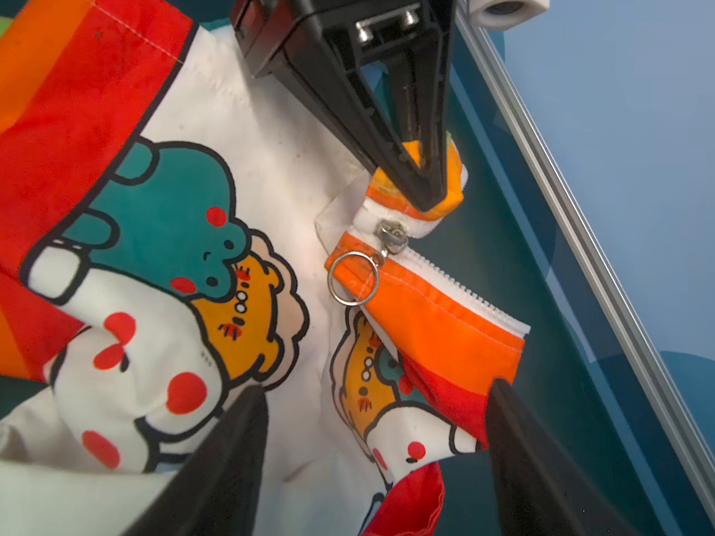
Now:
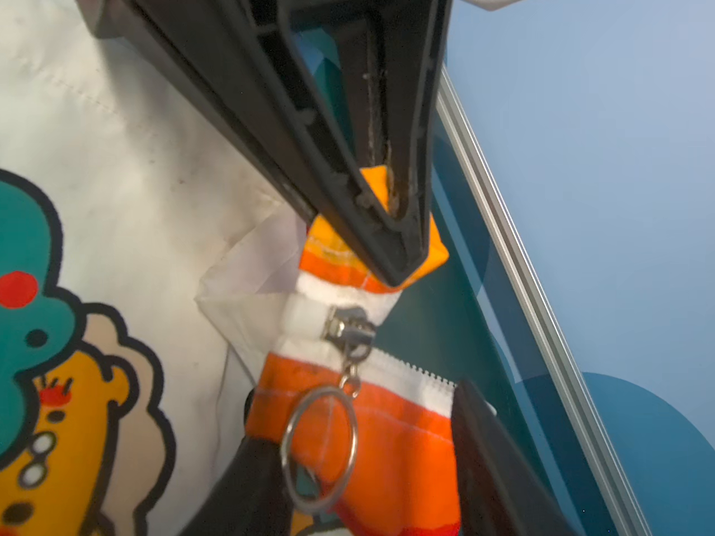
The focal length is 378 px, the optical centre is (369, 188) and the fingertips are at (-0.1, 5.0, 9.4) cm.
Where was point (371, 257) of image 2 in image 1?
[408, 192]
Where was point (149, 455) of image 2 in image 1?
[295, 315]
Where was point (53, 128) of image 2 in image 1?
[228, 121]
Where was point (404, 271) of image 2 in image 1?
[430, 202]
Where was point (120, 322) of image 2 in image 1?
[269, 243]
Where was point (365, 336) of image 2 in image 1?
[399, 241]
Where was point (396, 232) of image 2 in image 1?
[424, 178]
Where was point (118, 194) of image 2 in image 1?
[263, 163]
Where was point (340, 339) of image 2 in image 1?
[381, 235]
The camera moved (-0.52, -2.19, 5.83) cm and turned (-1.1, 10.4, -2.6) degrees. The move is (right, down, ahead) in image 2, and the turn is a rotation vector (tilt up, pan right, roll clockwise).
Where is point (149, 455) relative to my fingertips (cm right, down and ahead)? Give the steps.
In image 1: (295, 315)
Lens distortion: small
With the camera's turn undone = (295, 315) rotated by (1.1, -10.4, 2.6) degrees = (215, 309)
Parallax in y = 309 − 455 = -146 px
Pixels from centre = 309 − 188 = 121 px
Depth = (focal length × move down − pixels from centre × move ahead) / parallax = (378 × (-2.19) − 121 × 5.83) / (-146) = (-827.82 − 705.43) / (-146) = -1533.25 / (-146) = 10.5 cm
Right of the camera ≈ -6.2 cm
Down from the camera ≈ 7.0 cm
Offset = (right, down, depth) − fingertips = (-6.2, 7.0, 10.5) − (-0.1, 5.0, 9.4) = (-6.1, 2.0, 1.1) cm
Between the fingers? no
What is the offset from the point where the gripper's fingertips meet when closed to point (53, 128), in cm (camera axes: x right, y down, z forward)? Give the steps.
In image 1: (228, 121)
Lens distortion: small
With the camera's turn undone = (228, 121) rotated by (1.1, -10.4, 2.6) degrees = (146, 98)
Parallax in x = 146 − 53 = 93 px
Pixels from centre = 146 − 369 = -223 px
Depth = (focal length × move right − pixels from centre × move ahead) / parallax = (378 × (-0.52) − (-223) × 5.83) / 93 = (-196.56 − (-1300.09)) / 93 = 1103.53 / 93 = 11.9 cm
Right of the camera ≈ -10.0 cm
Down from the camera ≈ -1.7 cm
Offset = (right, down, depth) − fingertips = (-10.0, -1.7, 11.9) − (-0.1, 5.0, 9.4) = (-9.9, -6.7, 2.5) cm
Between the fingers? no
